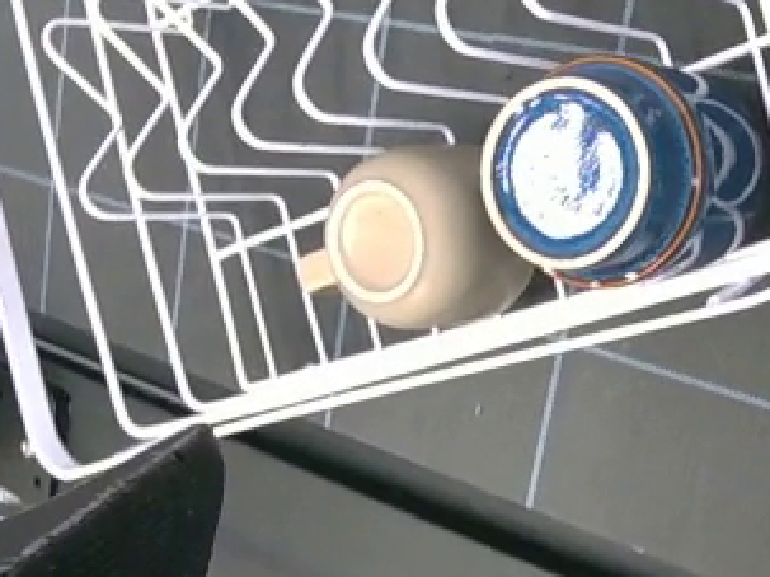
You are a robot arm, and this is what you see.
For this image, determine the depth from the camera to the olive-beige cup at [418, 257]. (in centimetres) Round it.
Roughly 32 centimetres.
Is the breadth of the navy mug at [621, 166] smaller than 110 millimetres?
Yes.
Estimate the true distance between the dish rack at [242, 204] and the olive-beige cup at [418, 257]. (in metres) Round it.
Roughly 0.18 metres.
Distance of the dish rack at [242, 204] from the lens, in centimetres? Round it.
Roughly 46 centimetres.
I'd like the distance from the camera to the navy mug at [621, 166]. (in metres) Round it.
Roughly 0.25 metres.
